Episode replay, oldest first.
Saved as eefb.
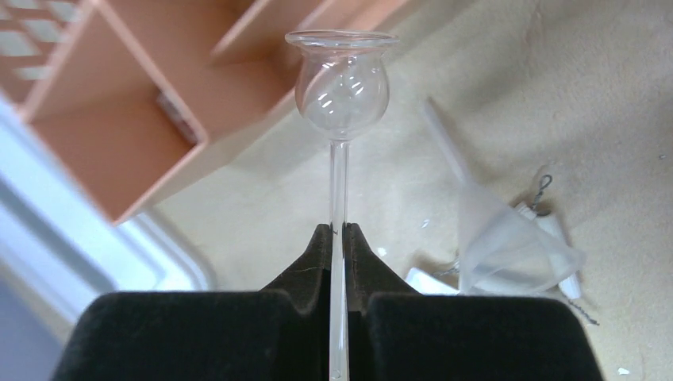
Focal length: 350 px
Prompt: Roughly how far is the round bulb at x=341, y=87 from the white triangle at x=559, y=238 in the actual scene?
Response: about 5.8 inches

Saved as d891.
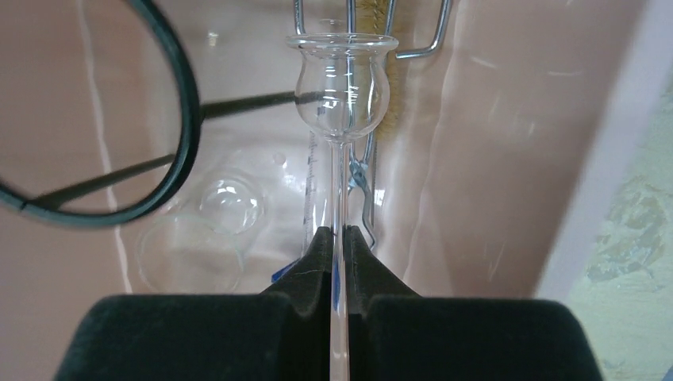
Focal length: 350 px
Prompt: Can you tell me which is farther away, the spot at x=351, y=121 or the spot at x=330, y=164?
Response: the spot at x=330, y=164

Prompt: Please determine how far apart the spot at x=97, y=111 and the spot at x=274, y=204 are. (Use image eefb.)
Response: about 4.5 inches

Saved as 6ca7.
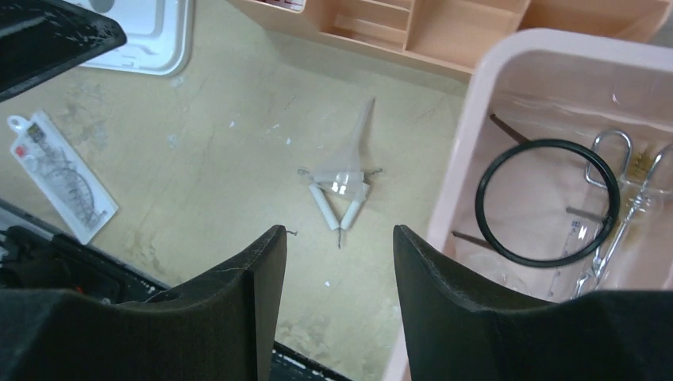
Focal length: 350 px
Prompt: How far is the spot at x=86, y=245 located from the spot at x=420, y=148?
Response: about 18.1 inches

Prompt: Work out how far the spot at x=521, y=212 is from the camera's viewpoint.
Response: about 13.0 inches

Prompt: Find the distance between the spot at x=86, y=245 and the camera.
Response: about 18.4 inches

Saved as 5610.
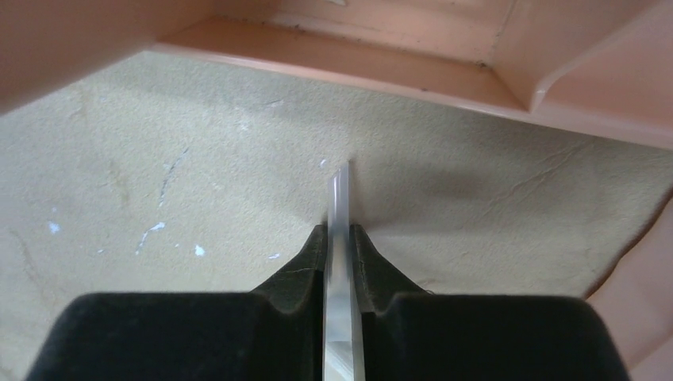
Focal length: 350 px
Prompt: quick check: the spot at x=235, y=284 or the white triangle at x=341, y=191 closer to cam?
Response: the white triangle at x=341, y=191

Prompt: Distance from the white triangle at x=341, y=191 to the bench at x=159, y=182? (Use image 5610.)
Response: about 3.0 inches

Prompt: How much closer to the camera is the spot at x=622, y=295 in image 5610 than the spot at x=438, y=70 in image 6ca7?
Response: 6.9 inches

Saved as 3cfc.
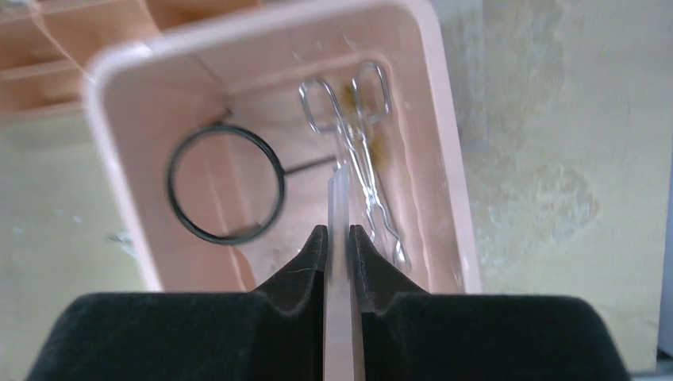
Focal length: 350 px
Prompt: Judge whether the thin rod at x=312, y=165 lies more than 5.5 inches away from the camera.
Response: yes

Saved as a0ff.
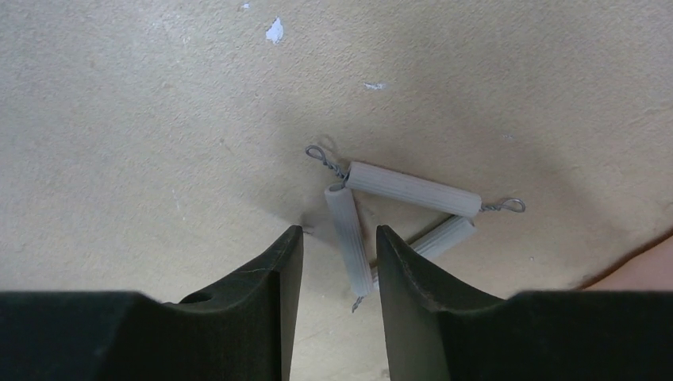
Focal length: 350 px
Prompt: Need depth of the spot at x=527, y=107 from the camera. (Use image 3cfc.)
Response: about 13.1 inches

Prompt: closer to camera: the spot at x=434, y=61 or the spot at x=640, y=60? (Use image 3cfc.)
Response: the spot at x=434, y=61

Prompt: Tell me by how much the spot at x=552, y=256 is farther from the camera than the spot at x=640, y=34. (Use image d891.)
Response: about 2.4 inches

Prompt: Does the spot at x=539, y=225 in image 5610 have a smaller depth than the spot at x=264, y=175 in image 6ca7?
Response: yes

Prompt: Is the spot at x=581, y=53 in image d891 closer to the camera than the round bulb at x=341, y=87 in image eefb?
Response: no

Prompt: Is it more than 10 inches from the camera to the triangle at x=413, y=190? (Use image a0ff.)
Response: no

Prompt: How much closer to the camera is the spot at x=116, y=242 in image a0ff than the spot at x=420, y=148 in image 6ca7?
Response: 7.3 inches

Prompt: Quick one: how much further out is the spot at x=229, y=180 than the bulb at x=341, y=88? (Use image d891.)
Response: about 4.3 inches

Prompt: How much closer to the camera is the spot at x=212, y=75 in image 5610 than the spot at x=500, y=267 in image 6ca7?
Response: 8.9 inches

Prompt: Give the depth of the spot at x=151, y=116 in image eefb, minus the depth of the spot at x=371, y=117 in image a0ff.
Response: 3.3 inches

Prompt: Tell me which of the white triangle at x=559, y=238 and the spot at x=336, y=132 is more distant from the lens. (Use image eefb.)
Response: the white triangle at x=559, y=238

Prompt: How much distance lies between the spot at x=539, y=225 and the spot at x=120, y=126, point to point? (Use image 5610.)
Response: about 6.7 inches

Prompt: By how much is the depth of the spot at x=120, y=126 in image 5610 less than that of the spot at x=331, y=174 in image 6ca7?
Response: 9.5 inches

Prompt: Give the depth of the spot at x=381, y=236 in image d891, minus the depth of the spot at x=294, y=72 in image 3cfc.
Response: -2.1 inches

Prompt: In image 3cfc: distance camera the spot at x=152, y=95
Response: about 9.4 inches

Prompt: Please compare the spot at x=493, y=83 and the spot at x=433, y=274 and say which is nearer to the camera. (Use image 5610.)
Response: the spot at x=493, y=83

